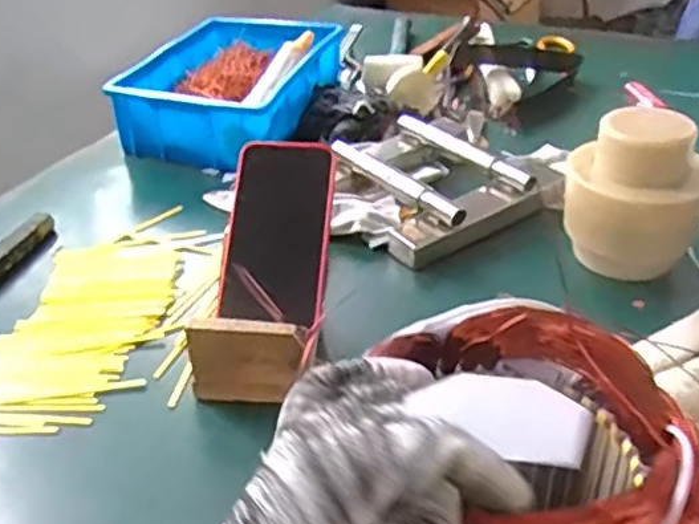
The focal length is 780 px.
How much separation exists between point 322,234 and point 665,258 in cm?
28.4

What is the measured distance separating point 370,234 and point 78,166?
1.232ft

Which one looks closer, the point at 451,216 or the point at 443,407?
the point at 443,407

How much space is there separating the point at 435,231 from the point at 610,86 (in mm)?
454

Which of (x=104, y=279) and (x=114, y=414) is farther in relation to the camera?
(x=104, y=279)

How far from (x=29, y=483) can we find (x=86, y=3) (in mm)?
1382

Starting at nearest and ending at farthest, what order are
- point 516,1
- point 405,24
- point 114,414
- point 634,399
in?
point 634,399, point 114,414, point 405,24, point 516,1

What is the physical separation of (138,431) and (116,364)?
0.241 ft

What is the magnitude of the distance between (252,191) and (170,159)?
279mm

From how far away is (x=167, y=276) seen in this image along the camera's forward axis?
69.2 cm

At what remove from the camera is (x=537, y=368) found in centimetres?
36.9

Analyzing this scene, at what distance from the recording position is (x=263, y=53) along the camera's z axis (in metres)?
1.024

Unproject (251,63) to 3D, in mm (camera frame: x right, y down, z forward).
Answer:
(-126, -255, 998)

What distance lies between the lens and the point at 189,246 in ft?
2.427

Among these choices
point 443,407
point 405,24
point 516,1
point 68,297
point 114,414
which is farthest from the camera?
point 516,1

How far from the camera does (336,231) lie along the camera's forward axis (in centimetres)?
73.6

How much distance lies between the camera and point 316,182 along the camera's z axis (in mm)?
626

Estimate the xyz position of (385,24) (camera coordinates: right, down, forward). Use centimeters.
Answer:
(5.9, -39.8, 132.4)

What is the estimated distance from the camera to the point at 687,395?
0.509 m

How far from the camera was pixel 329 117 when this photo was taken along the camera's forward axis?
908mm

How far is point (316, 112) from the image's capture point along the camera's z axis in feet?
3.019

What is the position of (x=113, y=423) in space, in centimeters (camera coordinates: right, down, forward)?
(-16.9, 11.6, 54.9)
